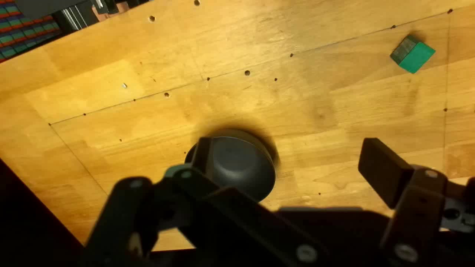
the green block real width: 5 centimetres
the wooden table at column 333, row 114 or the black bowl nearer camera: The wooden table
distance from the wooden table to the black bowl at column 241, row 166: 21 centimetres
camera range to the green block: 38 centimetres
